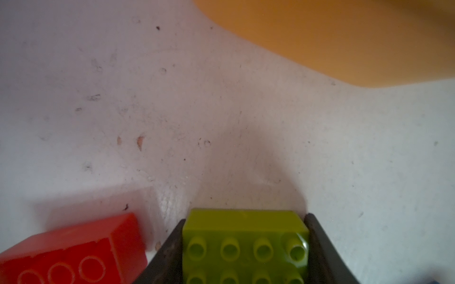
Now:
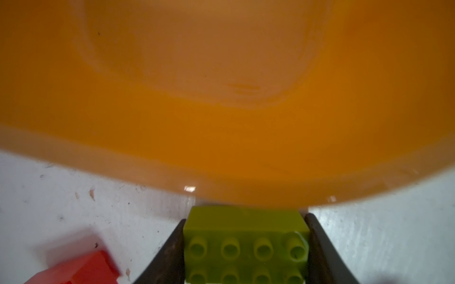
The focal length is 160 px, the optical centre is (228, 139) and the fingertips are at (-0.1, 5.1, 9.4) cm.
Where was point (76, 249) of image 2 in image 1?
[97, 209]
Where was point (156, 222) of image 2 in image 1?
[212, 186]
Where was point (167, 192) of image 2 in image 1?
[235, 152]
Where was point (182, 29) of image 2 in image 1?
out of view
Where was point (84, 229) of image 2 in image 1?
[116, 185]
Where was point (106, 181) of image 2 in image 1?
[163, 129]
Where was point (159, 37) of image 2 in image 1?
out of view
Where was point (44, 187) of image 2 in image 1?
[77, 123]
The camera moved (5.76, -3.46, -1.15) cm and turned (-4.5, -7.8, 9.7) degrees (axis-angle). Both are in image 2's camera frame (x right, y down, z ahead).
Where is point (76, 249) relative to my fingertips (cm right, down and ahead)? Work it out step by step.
In image 1: (97, 209)
Lens distortion: small
With the camera's turn undone = (97, 209) rotated by (4.5, 7.8, -9.7) degrees = (144, 206)
Shift in x = 144 - 76 = 68 px
Pixels from centre = 144 - 228 = -84 px
Depth = (focal length * move right - pixels from centre * move ahead) / shift = (160 * 5.76 - (-84) * (-1.15)) / 68 = (921.6 - 96.6) / 68 = 825 / 68 = 12.1 cm
Right of the camera: about -11.5 cm
Down from the camera: about 7.8 cm
Offset = (right, down, depth) - fingertips = (-11.5, 7.8, 12.1) - (-0.1, 5.1, 9.4) = (-11.4, 2.7, 2.7) cm
Would closing now pinch that exact spot? no
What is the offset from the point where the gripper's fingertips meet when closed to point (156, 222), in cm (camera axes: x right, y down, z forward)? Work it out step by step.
In image 1: (212, 186)
Lens distortion: small
With the camera's turn undone = (212, 186) rotated by (4.5, 7.8, -9.7) degrees = (241, 173)
Shift in x = 241 - 156 = 85 px
Pixels from centre = 241 - 228 = 13 px
Depth = (focal length * move right - pixels from centre * move ahead) / shift = (160 * 5.76 - 13 * (-1.15)) / 85 = (921.6 - (-14.95)) / 85 = 936.55 / 85 = 11.0 cm
Right of the camera: about -5.0 cm
Down from the camera: about 5.4 cm
Offset = (right, down, depth) - fingertips = (-5.0, 5.4, 11.0) - (-0.1, 5.1, 9.4) = (-4.9, 0.3, 1.6) cm
Would closing now pinch that exact spot? maybe
